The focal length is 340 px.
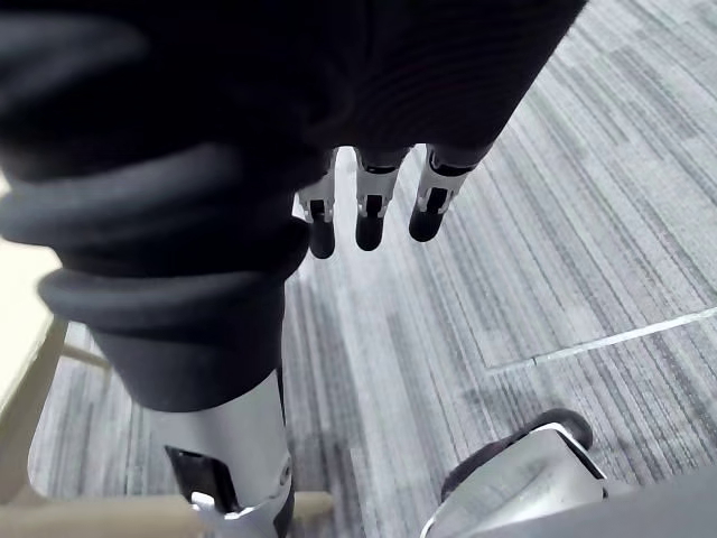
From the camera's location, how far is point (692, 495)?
0.149 m

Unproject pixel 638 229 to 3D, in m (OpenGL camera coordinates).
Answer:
(0.419, 0.077, -0.484)

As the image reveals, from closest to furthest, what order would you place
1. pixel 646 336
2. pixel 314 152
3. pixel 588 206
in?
pixel 314 152, pixel 646 336, pixel 588 206

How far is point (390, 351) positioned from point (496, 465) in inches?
10.99

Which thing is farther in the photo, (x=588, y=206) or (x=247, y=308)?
(x=588, y=206)

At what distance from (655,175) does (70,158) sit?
2.285 feet

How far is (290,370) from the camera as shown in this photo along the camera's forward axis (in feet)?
1.930

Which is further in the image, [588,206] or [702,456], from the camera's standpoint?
[588,206]

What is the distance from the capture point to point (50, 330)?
18.8 cm

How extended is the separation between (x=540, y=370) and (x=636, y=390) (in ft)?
0.349

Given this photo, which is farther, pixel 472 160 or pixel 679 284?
pixel 679 284

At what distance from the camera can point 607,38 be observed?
2.066 ft

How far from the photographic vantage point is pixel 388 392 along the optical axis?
515 mm

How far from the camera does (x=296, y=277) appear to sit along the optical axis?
0.667 m

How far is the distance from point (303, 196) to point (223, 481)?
109mm

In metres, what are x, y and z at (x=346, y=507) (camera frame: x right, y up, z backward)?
(-0.001, -0.314, -0.473)

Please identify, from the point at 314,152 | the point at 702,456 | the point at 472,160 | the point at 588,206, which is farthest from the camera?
the point at 588,206

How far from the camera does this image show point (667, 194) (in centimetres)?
48.7

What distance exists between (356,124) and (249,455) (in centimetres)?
7.0

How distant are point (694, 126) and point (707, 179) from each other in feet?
0.339

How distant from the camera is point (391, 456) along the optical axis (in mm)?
478

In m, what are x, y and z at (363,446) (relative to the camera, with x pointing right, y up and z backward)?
(0.023, -0.241, -0.497)

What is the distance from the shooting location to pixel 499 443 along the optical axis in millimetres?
435
